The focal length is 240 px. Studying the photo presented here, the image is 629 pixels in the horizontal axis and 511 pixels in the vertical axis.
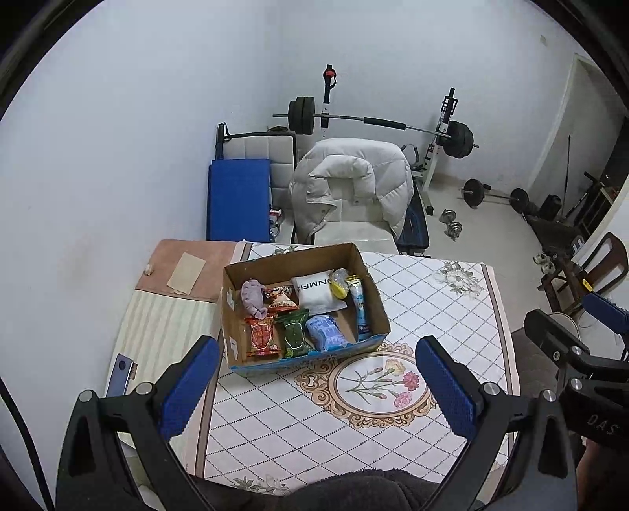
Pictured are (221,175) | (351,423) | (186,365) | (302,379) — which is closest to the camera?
(186,365)

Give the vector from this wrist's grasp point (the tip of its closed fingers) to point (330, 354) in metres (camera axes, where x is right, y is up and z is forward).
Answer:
(0.029, -0.146, 0.341)

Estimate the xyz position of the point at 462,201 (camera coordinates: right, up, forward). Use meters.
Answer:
(1.532, 0.683, 2.114)

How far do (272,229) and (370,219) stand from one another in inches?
19.86

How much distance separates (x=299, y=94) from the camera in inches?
65.65

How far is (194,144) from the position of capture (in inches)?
32.83

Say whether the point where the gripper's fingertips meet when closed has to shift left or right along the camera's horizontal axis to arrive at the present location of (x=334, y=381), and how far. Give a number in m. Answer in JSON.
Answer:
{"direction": "right", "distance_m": 0.042}

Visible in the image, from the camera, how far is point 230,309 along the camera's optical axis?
549 millimetres

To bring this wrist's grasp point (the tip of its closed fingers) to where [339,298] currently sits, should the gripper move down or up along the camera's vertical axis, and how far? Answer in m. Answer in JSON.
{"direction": "down", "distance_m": 0.041}

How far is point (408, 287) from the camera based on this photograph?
25.98 inches

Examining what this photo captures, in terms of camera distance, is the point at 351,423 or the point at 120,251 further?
the point at 120,251

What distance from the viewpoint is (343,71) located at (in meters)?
1.474

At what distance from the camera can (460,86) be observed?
1.380 m

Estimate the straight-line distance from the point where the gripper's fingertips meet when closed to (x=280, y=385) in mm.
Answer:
445

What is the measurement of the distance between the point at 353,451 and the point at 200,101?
130.3 cm

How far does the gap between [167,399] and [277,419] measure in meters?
0.485

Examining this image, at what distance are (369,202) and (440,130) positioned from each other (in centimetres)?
121.3

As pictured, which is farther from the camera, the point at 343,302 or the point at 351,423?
the point at 343,302

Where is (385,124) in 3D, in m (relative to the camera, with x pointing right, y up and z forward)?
(0.539, 1.100, 1.572)

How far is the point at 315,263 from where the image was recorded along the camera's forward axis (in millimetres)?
629

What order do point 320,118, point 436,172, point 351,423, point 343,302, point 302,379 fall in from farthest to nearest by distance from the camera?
point 436,172, point 320,118, point 343,302, point 302,379, point 351,423

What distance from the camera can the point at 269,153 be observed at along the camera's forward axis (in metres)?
1.078

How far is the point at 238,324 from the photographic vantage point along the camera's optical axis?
57.5 centimetres

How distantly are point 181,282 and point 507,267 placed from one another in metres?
2.305

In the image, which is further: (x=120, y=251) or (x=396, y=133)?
(x=396, y=133)

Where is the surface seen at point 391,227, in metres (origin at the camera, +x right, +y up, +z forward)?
(0.384, 0.201, 1.172)

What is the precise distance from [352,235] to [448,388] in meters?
1.132
